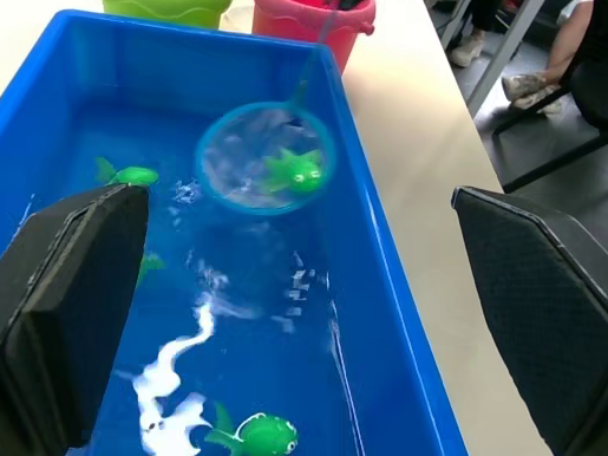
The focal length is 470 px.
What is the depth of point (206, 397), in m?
0.20
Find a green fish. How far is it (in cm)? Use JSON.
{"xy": [263, 435], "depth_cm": 19.1}
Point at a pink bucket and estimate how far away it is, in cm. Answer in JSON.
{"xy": [293, 15], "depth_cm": 33.8}
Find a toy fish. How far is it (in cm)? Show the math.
Position in the image: (298, 174)
Opposite edges: (268, 170), (320, 170)
Span in pixels = 320 - 268 = 52 px
Physical span ≈ 3.0 cm
Depth = focal length × physical span / span in pixels = 470 × 3.0 / 52 = 27.1 cm
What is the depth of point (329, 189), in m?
0.26
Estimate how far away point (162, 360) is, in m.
0.21
